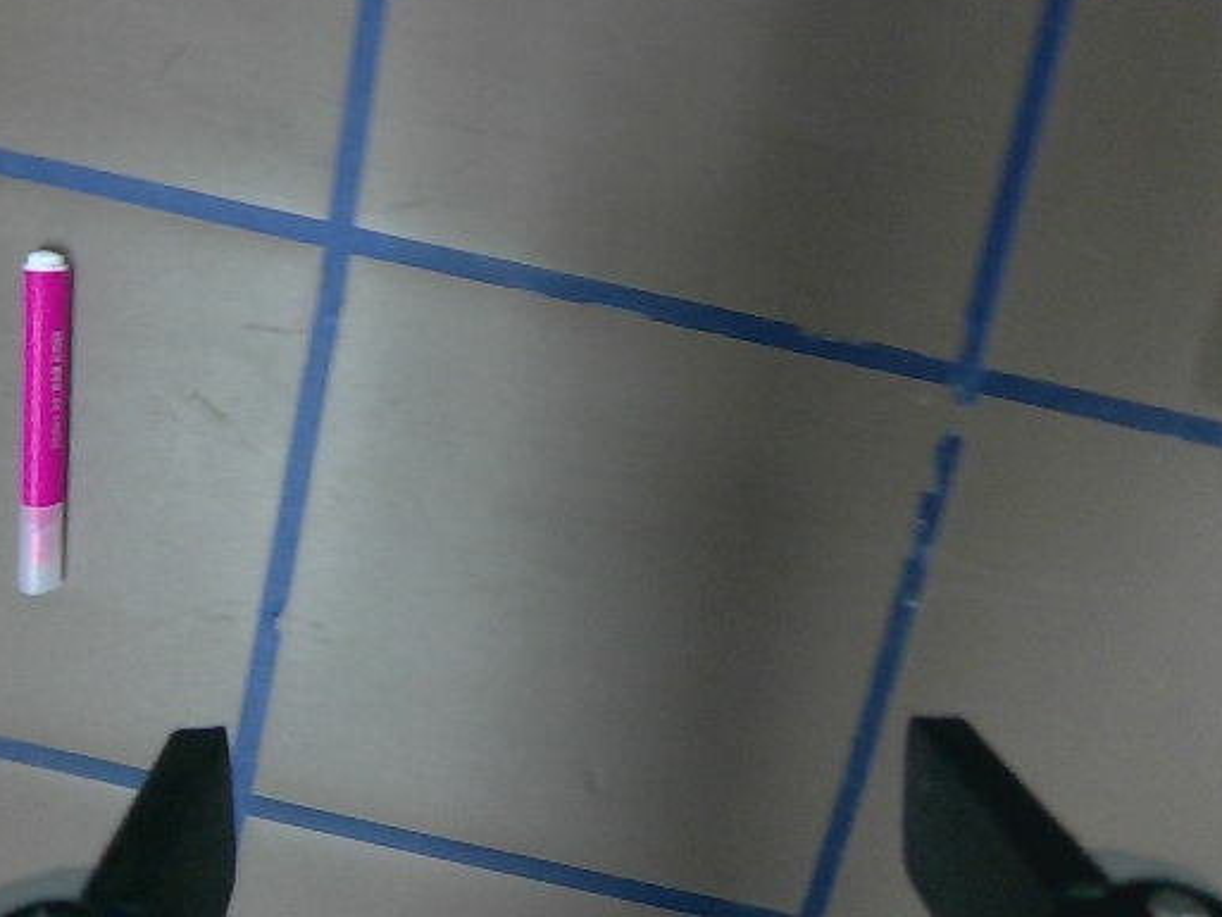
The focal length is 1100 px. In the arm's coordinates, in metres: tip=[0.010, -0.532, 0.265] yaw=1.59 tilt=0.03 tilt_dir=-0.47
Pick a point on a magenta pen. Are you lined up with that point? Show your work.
Magenta pen: pixel (48, 275)
Going straight down, the gripper lands at: (521, 405)
Error right in the picture ≈ -0.176 m
Error up in the picture ≈ 0.055 m
Picture right, in the arm's axes = (cos(yaw), sin(yaw)) = (cos(1.59), sin(1.59)) = (-0.019, 1.000)
Picture up, in the arm's axes = (-sin(yaw), cos(yaw)) = (-1.000, -0.019)
Move = error right × picture right + error up × picture up = -0.176 × (-0.019, 1.000) + 0.055 × (-1.000, -0.019) = (-0.052, -0.177) m
Goal = tip + move = (0.010, -0.532) + (-0.052, -0.177) = (-0.042, -0.709) m
Length of the move = √((-0.052)² + (-0.177)²) = 0.184 m
Lined up (within 0.02 m)? 0.184 ≥ 0.02, so no
